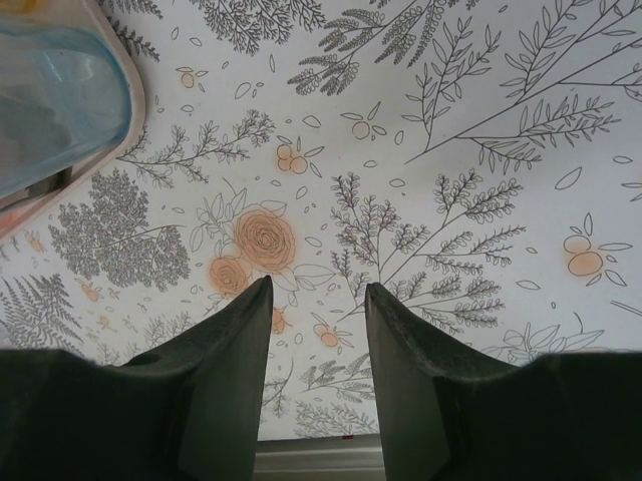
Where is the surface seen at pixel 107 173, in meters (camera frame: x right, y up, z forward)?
(-0.137, 0.041, 0.249)

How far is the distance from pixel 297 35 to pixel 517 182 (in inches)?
4.47

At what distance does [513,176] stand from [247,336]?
128 mm

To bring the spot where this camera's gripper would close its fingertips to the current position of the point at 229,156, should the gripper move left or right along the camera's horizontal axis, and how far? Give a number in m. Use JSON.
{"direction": "left", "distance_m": 0.048}

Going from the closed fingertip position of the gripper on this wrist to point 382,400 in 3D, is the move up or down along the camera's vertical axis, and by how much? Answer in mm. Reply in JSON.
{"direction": "down", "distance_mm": 24}

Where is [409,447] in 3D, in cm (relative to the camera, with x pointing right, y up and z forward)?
(1.6, -3.9, 7.3)

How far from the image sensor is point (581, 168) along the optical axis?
154 millimetres

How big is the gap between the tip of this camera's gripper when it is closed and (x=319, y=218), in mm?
64

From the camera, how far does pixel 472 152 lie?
0.543ft

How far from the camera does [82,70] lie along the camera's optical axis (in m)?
0.190

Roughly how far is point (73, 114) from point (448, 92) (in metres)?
0.169

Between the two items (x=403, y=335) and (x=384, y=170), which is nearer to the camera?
(x=403, y=335)

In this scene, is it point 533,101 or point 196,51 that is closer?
point 533,101

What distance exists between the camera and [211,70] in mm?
193

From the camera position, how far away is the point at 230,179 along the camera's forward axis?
21.7cm

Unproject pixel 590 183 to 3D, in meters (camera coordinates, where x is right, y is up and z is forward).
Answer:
(0.106, 0.022, 0.155)

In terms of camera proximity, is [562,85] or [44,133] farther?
[44,133]

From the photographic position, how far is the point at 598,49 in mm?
136

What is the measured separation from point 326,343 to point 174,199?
12.7 cm

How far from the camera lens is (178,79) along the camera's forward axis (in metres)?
0.202

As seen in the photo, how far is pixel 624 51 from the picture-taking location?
0.134 m

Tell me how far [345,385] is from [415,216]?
0.413ft

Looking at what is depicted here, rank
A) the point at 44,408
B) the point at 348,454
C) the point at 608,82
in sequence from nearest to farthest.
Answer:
1. the point at 44,408
2. the point at 608,82
3. the point at 348,454

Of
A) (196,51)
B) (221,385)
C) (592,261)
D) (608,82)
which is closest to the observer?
(221,385)

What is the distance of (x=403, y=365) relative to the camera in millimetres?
78

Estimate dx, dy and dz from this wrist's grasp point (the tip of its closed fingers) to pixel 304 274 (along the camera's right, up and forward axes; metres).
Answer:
(-0.009, -0.001, 0.076)

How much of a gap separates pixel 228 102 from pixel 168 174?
0.207ft
